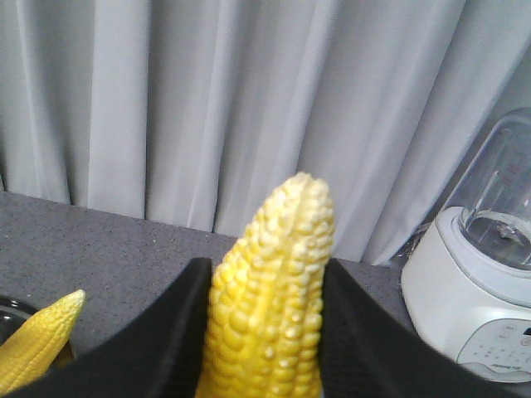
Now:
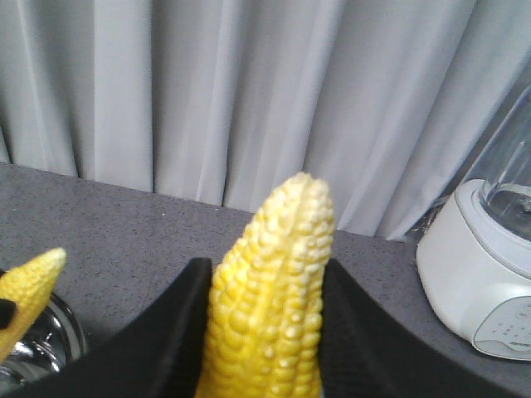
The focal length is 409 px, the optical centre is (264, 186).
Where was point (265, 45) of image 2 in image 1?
[254, 79]
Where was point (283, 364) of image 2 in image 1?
moved
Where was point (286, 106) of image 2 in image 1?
[275, 136]
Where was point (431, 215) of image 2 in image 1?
[415, 241]
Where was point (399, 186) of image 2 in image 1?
[383, 213]
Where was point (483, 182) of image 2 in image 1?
[462, 209]
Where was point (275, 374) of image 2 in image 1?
moved
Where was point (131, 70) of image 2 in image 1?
[126, 102]
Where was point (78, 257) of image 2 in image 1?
[69, 283]
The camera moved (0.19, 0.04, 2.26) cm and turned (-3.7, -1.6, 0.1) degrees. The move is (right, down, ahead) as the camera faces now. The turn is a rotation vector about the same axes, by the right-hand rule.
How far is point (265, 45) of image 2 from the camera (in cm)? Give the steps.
Same point in image 1: (254, 79)
Lens distortion: small
With the camera's turn undone = (254, 79) rotated by (3.7, 1.6, -0.1) degrees = (265, 50)
Shift in y = 50 - 45 = 5 px, too small to triangulate
Depth by eye ~ 56.5 cm
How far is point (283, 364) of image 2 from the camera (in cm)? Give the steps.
Same point in image 1: it moved, so can't triangulate
Depth by eye ~ 10.2 cm
